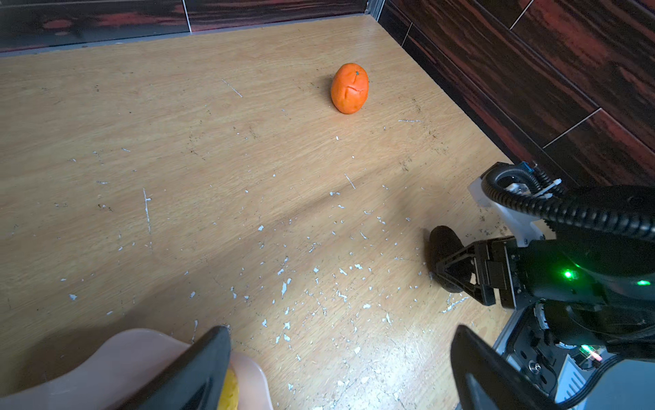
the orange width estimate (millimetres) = 68
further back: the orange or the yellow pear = orange
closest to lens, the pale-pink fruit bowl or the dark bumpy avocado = pale-pink fruit bowl
